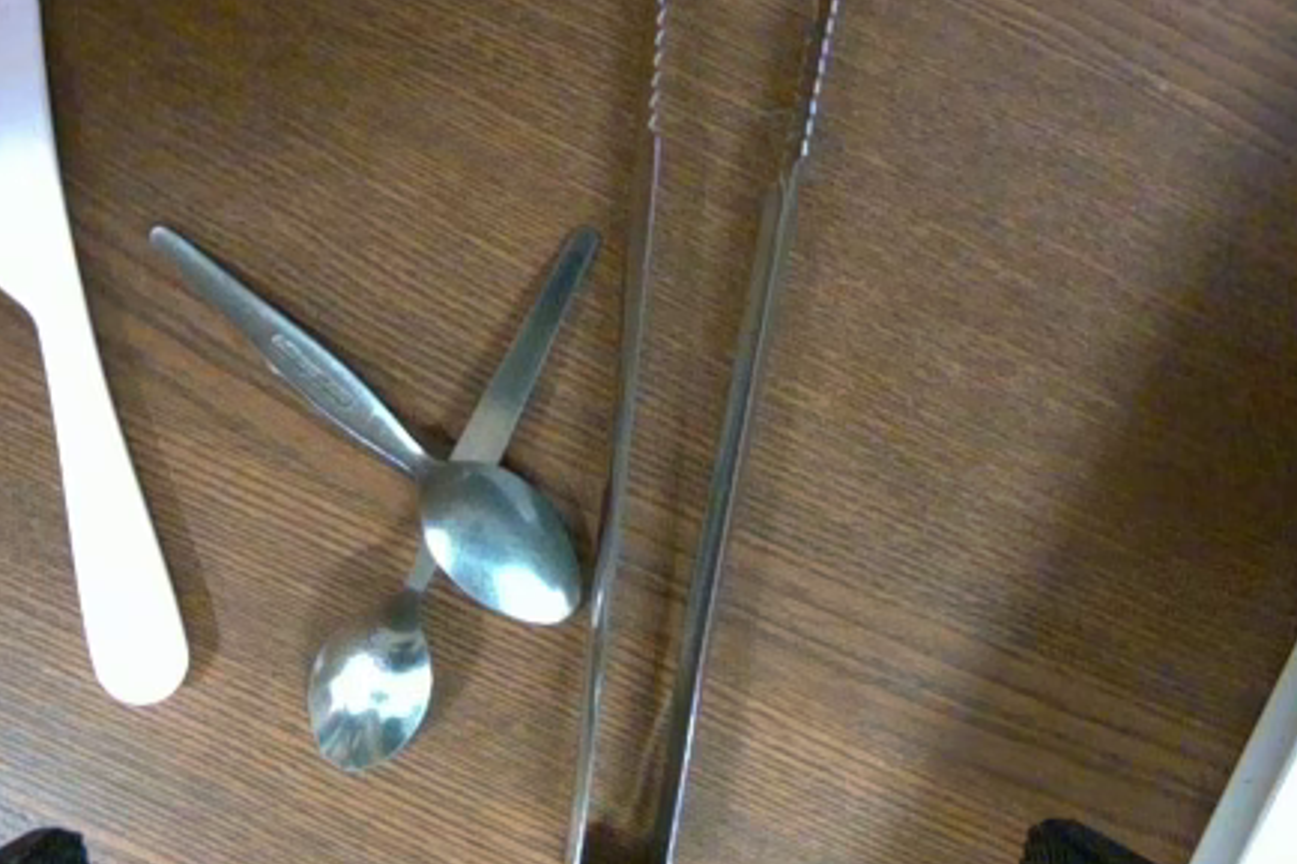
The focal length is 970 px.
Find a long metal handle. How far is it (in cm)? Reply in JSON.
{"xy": [303, 363], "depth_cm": 22.9}
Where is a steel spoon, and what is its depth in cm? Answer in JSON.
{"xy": [488, 518], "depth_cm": 22.0}
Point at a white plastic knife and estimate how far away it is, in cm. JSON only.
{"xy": [25, 243], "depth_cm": 22.6}
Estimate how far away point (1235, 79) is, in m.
0.240
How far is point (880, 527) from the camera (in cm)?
23.4
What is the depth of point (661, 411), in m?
0.233
